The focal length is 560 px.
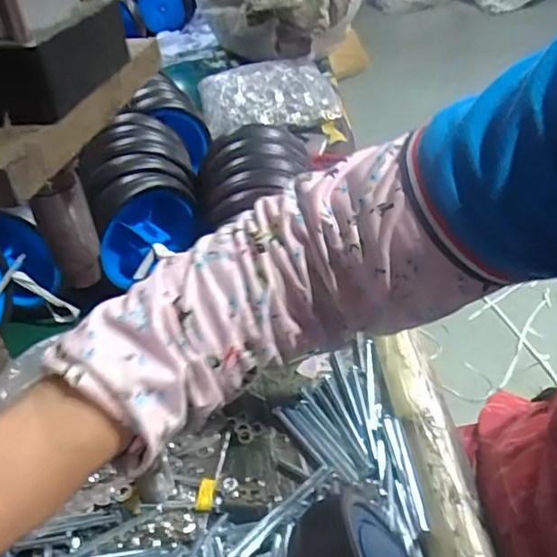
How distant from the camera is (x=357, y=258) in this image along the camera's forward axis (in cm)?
28.9

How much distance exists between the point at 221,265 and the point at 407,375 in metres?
0.248

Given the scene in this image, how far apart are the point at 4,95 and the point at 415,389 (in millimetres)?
383

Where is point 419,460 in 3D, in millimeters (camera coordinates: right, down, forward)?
(106, 137, 423)

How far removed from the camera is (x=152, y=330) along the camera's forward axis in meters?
0.280

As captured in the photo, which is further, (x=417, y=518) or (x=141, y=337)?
(x=417, y=518)

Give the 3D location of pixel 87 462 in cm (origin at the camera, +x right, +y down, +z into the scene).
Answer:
(-9.2, 8.8, 26.8)

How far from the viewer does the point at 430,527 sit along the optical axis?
1.248ft

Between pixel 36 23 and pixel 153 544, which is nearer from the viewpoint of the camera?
pixel 36 23

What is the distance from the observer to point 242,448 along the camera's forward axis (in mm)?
464

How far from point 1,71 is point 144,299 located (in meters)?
0.136

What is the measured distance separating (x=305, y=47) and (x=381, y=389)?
821 mm

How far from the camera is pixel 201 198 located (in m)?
0.579

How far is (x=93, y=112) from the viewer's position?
8.63 inches

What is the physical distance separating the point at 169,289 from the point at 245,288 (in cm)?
4.0

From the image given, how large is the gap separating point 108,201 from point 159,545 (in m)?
0.315

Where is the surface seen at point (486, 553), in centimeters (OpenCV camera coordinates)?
(13.4, 17.8, 36.4)

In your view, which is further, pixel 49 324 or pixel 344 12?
pixel 344 12

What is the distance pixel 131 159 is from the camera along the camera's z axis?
1.916 ft

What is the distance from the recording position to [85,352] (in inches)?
10.81

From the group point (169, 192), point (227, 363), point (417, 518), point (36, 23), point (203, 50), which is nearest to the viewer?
point (36, 23)

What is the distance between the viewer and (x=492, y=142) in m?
0.248

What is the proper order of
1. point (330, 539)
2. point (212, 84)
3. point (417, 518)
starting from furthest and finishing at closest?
point (212, 84)
point (417, 518)
point (330, 539)
